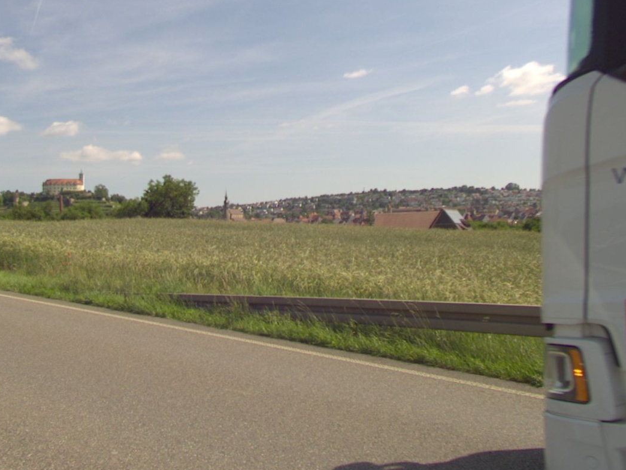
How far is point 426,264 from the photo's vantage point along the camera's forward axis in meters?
16.5

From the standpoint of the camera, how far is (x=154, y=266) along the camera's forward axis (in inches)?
553

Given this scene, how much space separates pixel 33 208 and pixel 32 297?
70.7 m

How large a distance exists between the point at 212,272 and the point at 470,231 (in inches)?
1193

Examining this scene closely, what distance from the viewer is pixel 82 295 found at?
10.8 metres

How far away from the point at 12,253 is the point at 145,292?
9469 millimetres

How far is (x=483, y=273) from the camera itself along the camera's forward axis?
1450 centimetres

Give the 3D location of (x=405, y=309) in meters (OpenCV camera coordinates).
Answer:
(1.69, 1.34, 11.70)

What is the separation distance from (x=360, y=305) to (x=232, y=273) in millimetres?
2849

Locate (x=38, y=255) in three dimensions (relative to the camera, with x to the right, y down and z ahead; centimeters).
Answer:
(-794, 60, 1645)

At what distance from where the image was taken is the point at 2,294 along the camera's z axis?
11.7m

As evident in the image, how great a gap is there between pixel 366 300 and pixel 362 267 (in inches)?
99.8

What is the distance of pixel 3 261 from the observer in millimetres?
17857

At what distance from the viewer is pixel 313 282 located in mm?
12057

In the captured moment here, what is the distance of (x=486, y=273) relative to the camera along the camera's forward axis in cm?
1547

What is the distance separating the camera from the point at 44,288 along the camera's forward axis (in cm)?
1163

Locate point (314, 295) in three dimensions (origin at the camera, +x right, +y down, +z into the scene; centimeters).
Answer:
(0, 113, 1180)

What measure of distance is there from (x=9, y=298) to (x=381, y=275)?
7.95 m
